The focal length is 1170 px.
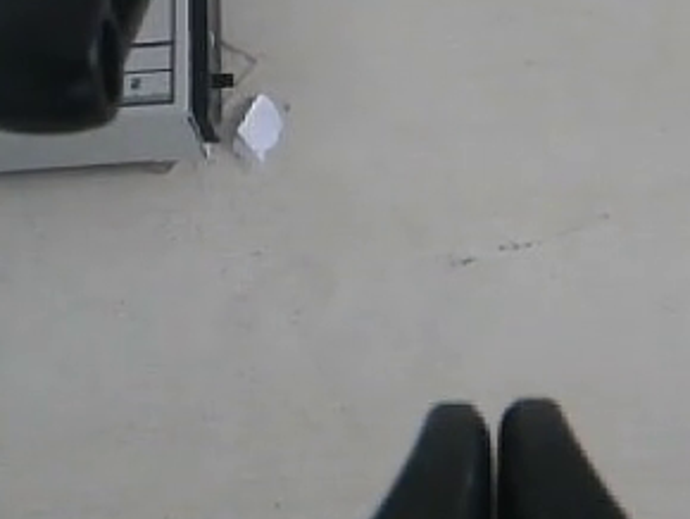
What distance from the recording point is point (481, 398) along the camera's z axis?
32.4 cm

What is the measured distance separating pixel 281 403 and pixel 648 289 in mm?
107

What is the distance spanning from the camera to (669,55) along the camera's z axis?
353mm

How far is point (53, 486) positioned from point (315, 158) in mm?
113

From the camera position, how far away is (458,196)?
344 millimetres

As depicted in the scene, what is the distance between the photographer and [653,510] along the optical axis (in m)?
0.31

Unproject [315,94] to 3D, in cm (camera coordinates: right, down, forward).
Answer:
(-0.9, -5.0, 35.8)

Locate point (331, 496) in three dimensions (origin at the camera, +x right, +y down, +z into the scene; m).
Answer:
(-0.003, 0.062, 0.320)

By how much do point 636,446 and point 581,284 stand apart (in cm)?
4.7

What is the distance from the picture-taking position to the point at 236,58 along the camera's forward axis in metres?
0.36

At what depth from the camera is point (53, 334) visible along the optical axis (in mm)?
340

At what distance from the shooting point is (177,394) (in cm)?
33.2

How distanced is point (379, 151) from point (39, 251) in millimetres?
100

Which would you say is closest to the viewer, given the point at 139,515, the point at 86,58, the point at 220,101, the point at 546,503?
the point at 546,503

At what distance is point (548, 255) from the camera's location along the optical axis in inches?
13.21

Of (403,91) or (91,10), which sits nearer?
(91,10)

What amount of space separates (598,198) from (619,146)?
18 millimetres

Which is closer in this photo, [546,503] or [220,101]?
[546,503]

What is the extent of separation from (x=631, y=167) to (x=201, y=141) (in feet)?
0.41

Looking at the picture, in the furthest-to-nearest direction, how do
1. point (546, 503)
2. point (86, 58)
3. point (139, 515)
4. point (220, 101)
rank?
point (220, 101) > point (139, 515) > point (86, 58) > point (546, 503)

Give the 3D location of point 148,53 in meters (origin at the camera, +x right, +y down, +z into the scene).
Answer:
(-0.053, -0.056, 0.324)

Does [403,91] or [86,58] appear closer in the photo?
[86,58]

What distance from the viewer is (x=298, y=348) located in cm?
33.3
